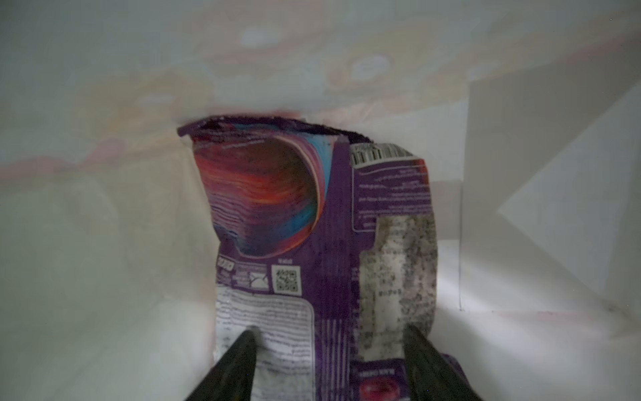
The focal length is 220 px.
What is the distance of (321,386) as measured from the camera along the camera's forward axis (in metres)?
0.089

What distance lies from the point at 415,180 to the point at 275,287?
0.245 ft

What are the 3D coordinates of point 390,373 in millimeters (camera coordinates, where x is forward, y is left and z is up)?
(90, -26, -61)

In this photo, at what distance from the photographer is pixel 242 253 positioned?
9.7cm

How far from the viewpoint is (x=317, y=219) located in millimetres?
96

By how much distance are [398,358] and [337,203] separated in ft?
0.210

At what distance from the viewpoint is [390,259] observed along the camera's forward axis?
0.094m

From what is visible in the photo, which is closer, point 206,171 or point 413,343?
point 413,343

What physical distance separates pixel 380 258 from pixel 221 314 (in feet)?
0.232

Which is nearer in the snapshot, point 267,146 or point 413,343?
point 413,343

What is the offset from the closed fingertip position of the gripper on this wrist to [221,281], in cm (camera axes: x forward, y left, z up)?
(0.3, 4.4, 2.2)

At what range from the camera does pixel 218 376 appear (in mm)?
68

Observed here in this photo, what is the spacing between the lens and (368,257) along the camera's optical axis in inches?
3.68

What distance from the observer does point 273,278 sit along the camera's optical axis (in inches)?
3.71

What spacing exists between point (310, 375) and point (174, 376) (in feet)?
0.343

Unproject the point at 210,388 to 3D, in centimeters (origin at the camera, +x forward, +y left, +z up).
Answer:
(6.5, 3.3, -4.8)

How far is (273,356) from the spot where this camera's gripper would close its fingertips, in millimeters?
21

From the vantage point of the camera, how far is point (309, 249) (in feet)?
0.309

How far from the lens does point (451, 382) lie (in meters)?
0.065

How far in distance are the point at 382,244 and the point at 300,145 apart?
54 millimetres

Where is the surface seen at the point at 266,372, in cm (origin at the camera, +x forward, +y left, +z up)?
(9.1, 2.4, -6.1)

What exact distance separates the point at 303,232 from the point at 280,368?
0.050 meters

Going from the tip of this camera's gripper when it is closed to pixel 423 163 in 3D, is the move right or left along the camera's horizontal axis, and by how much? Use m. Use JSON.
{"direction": "right", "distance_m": 0.046}
